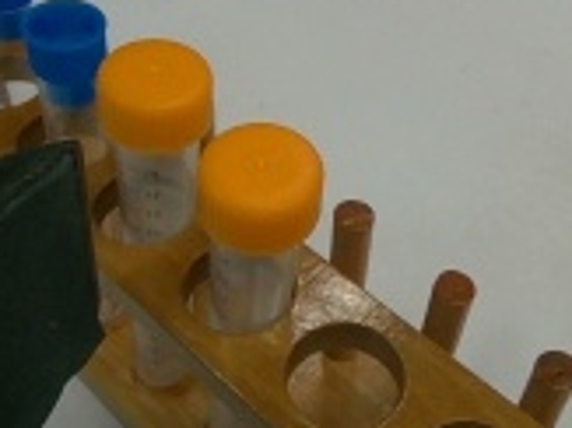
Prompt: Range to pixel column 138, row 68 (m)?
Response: ~0.144 m

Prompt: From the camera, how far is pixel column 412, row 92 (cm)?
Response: ~33.2 cm

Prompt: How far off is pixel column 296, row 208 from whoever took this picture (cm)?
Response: ~12.5 cm

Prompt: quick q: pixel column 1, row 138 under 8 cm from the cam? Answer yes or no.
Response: no

